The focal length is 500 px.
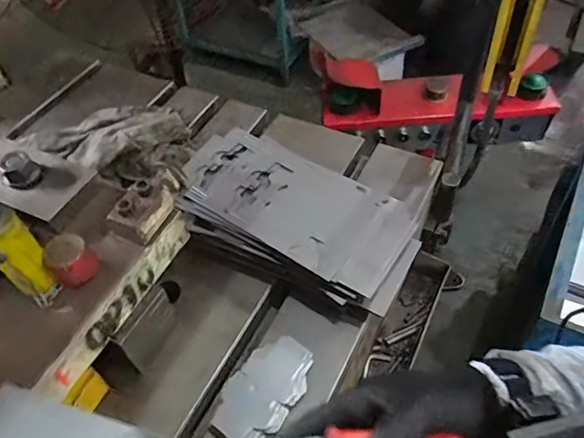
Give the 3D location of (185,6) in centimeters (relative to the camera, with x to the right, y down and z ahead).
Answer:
(-50.9, -102.4, 243.4)

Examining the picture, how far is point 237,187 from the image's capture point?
26.57 inches

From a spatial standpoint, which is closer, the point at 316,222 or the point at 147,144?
the point at 316,222

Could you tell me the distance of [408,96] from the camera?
1.235 metres

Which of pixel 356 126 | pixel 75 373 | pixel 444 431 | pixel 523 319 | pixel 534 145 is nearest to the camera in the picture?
pixel 444 431

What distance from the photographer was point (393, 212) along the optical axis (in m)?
0.645

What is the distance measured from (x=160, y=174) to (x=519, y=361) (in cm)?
40.1

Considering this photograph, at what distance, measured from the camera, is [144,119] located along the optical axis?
78.3cm

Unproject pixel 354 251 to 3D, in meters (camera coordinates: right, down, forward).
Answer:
(0.075, 0.039, 0.601)

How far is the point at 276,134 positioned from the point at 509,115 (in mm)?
682

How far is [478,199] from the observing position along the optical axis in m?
1.776

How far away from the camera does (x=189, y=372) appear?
23.26 inches

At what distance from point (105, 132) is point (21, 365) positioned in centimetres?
39.5

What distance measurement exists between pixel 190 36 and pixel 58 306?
2.390 metres

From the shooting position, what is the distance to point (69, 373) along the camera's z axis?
48.5 centimetres

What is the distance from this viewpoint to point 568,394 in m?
0.355

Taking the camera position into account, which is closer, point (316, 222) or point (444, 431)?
point (444, 431)

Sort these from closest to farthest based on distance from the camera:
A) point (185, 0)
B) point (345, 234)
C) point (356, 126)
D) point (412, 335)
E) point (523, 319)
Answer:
point (345, 234) < point (412, 335) < point (356, 126) < point (523, 319) < point (185, 0)

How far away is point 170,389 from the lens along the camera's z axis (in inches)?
22.89

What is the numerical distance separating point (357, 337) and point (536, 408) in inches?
10.85

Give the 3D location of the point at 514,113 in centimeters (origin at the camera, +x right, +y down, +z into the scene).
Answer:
(54.2, -25.6, 121.6)

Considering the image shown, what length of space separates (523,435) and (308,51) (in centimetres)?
249.9

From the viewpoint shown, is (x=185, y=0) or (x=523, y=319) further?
(x=185, y=0)
